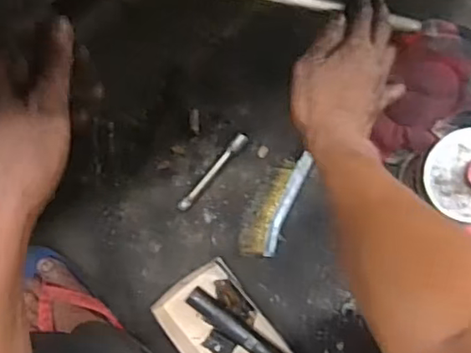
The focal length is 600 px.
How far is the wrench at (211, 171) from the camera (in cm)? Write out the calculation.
Opposite edges: (246, 134), (180, 211)
True size across the view ~ 13.1 cm
Apparent size = sqrt((246 - 180)**2 + (211 - 134)**2) = 101 px
Distance = focal length * true size / apparent size = 600 * 13.1 / 101 = 77.8 cm
